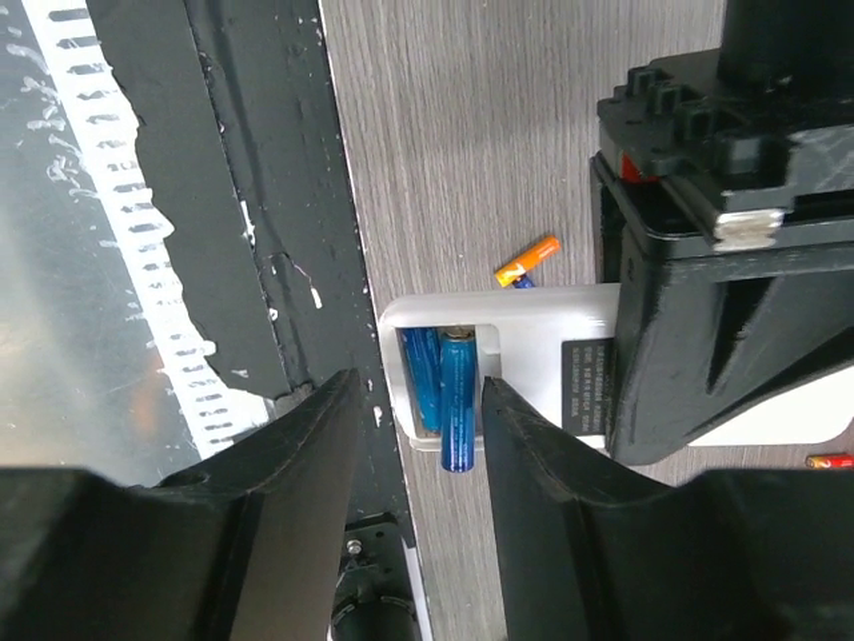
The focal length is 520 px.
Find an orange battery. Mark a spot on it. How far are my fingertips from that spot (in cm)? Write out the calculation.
Where the fingertips would meet: at (419, 383), depth ≈ 14.9 cm
Orange battery: at (526, 261), depth ≈ 31.8 cm
Ahead = object depth - fingertip depth = 31.8 - 14.9 = 16.9 cm
Right of the fingertips ≈ 6.2 cm
Down from the fingertips ≈ -5.4 cm
Straight-line distance = √(ahead² + right² + down²) = √(16.9² + 6.2² + (-5.4)²) = 18.8 cm
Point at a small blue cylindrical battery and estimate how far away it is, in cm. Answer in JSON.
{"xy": [458, 341], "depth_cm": 14.4}
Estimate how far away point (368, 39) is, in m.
0.260
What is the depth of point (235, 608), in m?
0.060
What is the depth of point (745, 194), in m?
0.077
